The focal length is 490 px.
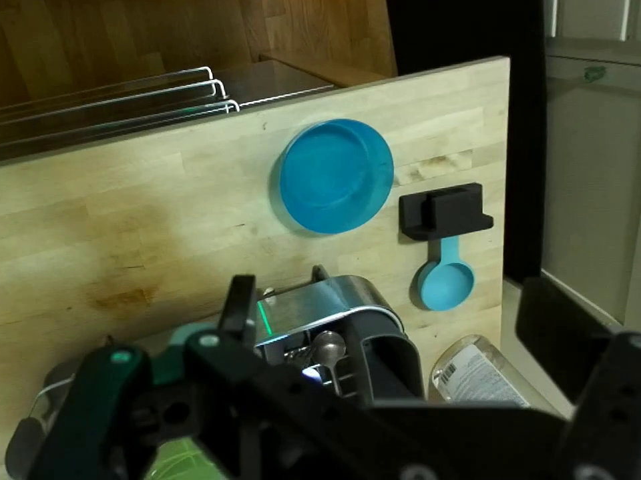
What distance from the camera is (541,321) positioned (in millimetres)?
149

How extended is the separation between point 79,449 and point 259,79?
3.376ft

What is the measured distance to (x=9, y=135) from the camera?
1.002m

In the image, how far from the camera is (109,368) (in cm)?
10.0

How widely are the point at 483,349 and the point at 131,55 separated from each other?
1153 mm

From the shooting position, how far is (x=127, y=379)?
9.8 centimetres

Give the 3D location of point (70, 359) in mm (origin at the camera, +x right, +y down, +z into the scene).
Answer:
(-275, 131, 525)

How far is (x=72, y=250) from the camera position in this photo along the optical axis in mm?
487

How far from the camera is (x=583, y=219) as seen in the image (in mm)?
1042

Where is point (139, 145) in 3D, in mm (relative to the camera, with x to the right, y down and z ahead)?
(-175, -91, 464)

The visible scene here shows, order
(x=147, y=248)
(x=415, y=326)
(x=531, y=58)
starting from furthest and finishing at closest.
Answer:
(x=531, y=58) > (x=415, y=326) > (x=147, y=248)

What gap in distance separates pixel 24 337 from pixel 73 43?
1.006 meters

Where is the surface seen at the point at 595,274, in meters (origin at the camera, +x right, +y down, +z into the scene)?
(0.569, 0.071, 1.049)

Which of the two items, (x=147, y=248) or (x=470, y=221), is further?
(x=470, y=221)

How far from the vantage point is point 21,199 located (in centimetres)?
45.4

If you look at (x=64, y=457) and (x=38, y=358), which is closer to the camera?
(x=64, y=457)

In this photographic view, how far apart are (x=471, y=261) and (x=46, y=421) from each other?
512 mm

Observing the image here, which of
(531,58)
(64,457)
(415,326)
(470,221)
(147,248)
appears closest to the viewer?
(64,457)

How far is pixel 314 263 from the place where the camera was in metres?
0.575

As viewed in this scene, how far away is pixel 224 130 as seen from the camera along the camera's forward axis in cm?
48.1

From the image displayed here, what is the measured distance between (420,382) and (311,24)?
3.907 ft

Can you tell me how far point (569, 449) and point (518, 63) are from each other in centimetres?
112.4

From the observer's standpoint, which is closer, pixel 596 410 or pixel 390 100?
pixel 596 410
